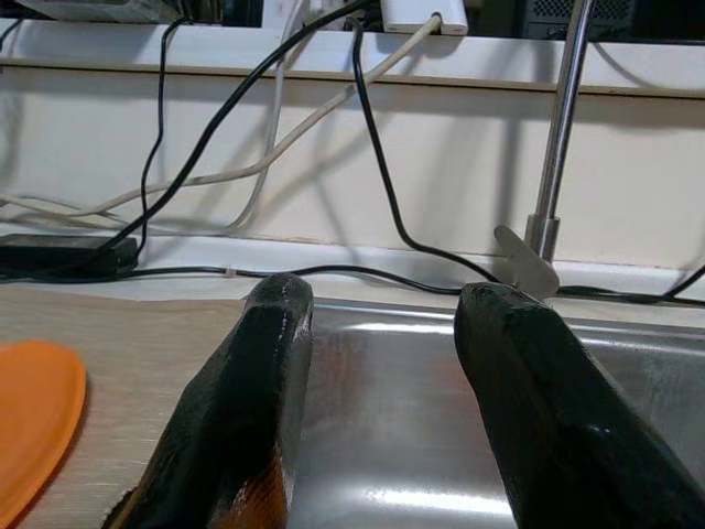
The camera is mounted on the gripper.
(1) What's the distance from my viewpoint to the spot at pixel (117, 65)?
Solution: 41.8cm
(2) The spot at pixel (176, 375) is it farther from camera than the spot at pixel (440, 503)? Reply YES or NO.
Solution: NO
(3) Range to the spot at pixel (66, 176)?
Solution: 47.1cm
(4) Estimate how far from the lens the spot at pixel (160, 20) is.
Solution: 40.9cm
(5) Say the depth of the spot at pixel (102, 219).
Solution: 46.5cm
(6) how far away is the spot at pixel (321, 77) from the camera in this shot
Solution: 42.0cm
